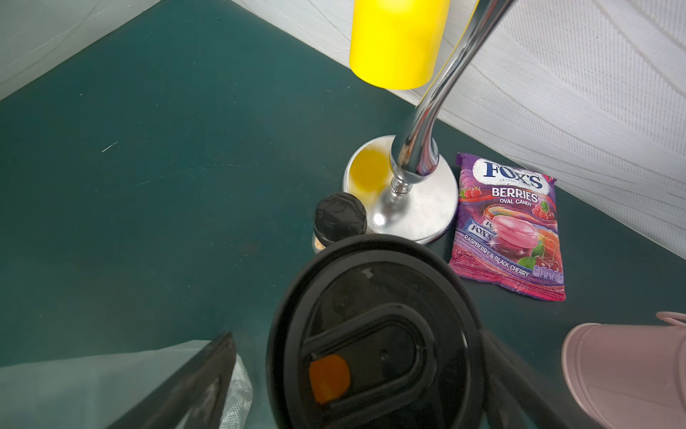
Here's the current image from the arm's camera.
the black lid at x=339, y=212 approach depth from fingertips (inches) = 4
